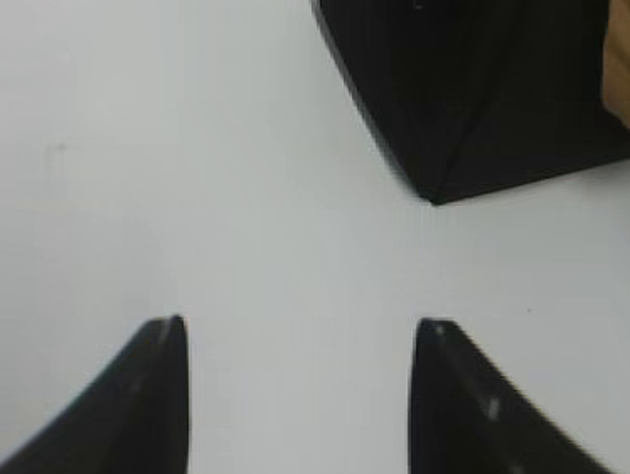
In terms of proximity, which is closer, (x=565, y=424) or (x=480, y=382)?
(x=480, y=382)

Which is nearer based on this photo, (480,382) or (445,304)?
(480,382)

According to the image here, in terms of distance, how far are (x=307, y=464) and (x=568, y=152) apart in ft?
0.654

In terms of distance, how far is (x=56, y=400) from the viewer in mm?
358

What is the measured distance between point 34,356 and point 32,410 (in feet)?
0.079

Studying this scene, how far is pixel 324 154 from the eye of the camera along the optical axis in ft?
1.464

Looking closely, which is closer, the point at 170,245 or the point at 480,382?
the point at 480,382

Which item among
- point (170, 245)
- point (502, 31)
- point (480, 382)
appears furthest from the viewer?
point (170, 245)

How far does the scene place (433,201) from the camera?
42.7 cm

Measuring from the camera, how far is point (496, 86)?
35.8 centimetres

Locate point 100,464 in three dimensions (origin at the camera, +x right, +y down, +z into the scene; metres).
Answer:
(-0.020, 0.021, 0.080)

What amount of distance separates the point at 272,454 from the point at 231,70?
219mm

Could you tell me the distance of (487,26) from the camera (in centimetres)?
34.3

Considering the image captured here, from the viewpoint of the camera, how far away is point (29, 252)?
15.41 inches

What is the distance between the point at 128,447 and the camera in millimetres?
84

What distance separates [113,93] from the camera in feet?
1.469

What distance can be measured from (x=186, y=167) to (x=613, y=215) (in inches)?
9.04

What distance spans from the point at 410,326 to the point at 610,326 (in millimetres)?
100

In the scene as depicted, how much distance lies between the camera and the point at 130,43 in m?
0.470

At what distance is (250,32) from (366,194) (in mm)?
130

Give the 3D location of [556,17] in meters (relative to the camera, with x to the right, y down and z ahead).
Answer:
(0.097, -0.088, 0.329)

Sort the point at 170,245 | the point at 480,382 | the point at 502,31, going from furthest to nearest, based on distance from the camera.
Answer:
1. the point at 170,245
2. the point at 502,31
3. the point at 480,382

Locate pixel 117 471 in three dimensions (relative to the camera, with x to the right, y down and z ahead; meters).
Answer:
(-0.019, 0.022, 0.080)
